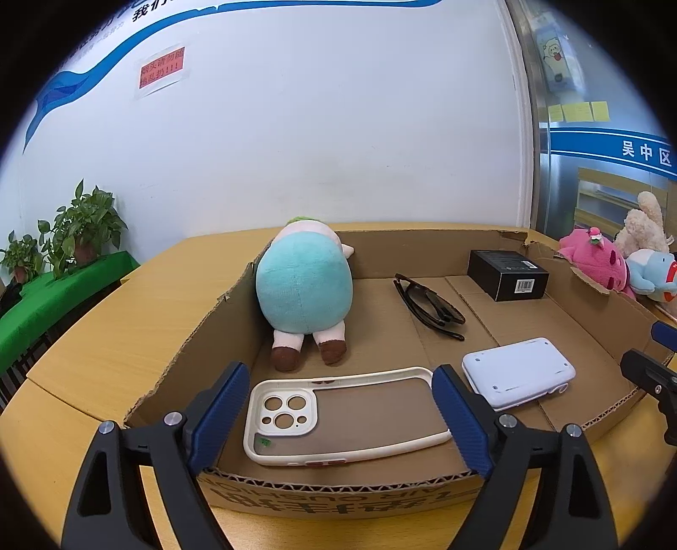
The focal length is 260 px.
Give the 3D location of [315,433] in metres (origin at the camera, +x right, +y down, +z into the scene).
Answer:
(-0.018, 0.100, 0.168)

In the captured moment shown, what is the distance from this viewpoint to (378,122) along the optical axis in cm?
70.5

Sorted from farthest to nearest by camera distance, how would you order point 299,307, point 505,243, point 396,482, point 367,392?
point 505,243 → point 299,307 → point 367,392 → point 396,482

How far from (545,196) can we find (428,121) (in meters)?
0.565

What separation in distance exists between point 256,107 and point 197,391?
34.48 inches

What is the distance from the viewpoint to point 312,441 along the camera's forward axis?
0.162m

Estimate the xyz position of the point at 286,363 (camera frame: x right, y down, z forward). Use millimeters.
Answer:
(-49, 63, 224)

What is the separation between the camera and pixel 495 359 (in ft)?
0.631

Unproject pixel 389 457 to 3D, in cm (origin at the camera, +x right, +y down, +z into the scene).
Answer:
(3.3, 10.9, 14.8)

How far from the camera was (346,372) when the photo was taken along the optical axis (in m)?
0.226

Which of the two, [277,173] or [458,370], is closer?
[458,370]

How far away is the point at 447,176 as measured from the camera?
0.783 meters

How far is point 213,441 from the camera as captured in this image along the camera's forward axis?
6.7 cm

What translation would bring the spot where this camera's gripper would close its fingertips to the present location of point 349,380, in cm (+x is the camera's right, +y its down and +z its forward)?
(0.8, 3.8, 7.8)

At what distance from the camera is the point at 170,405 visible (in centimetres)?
10.9

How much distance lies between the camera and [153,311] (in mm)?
347

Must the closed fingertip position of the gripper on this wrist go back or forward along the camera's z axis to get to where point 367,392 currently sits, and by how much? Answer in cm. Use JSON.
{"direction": "forward", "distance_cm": 7.2}

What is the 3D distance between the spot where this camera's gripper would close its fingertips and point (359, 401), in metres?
0.083

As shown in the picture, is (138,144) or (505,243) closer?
(505,243)

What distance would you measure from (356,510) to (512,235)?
0.463 metres

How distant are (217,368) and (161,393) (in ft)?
0.207

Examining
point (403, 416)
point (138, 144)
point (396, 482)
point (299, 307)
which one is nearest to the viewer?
point (396, 482)

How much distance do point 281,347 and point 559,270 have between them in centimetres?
41.0

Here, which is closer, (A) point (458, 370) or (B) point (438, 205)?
(A) point (458, 370)

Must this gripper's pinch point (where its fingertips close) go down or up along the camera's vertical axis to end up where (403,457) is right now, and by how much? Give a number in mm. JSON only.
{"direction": "down", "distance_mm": 75}

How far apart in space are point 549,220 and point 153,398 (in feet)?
3.981

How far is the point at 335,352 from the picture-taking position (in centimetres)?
23.4
